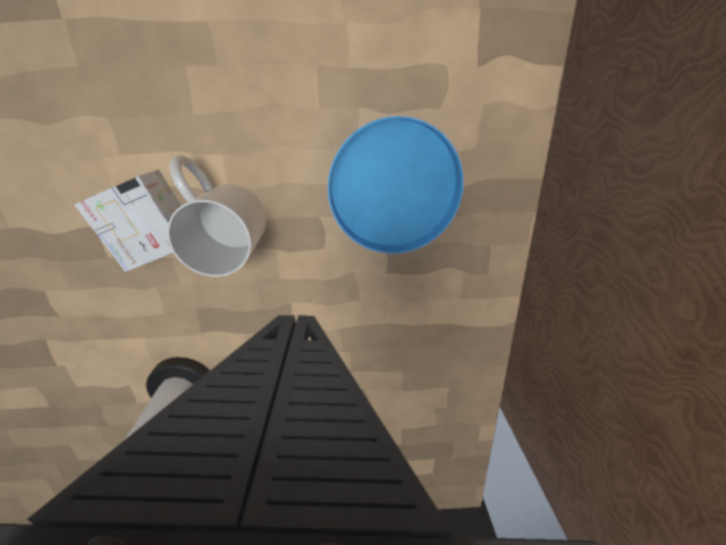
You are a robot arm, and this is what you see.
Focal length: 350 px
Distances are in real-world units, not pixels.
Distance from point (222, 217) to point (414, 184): 223 mm
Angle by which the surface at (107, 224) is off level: 0 deg
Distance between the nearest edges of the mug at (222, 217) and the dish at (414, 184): 77 mm
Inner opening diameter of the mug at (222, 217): 74 mm
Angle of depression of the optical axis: 65 deg
